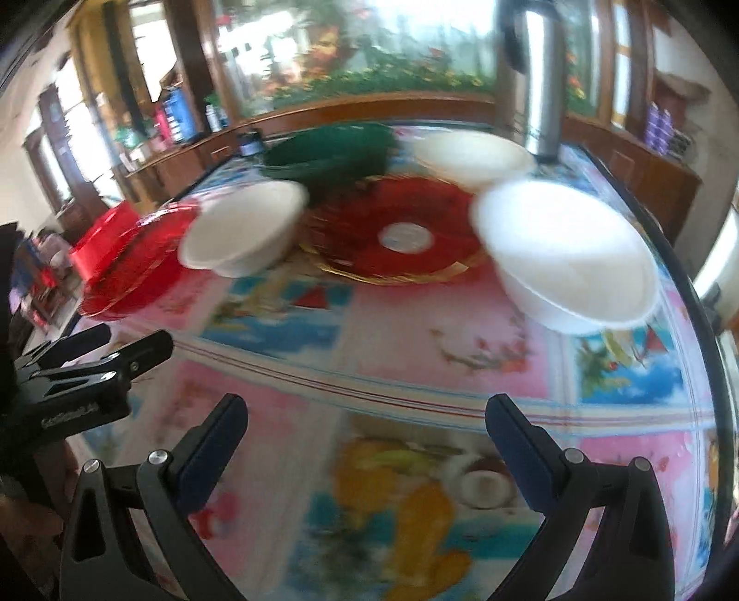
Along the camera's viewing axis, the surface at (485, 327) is 20.3 cm out.
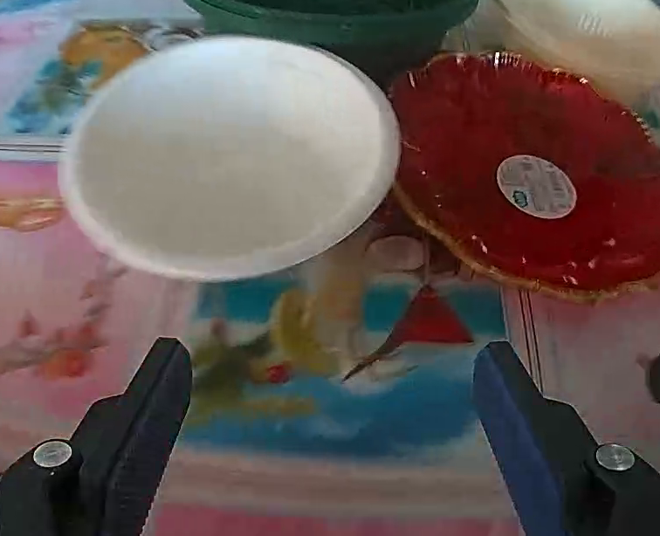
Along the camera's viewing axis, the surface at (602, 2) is 33.6 cm out.
